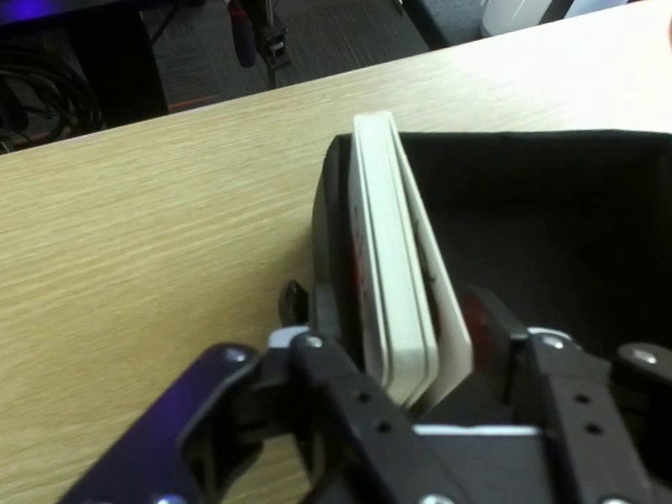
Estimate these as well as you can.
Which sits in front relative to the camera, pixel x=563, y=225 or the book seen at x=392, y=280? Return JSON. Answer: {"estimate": "book seen at x=392, y=280"}
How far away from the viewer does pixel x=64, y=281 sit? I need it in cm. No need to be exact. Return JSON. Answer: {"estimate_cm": 24}
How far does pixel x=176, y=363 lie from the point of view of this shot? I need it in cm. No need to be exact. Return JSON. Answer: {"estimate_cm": 23}
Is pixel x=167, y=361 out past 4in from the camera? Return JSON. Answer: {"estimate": true}
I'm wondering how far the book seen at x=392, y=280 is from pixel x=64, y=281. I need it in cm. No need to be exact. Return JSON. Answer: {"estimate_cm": 17}
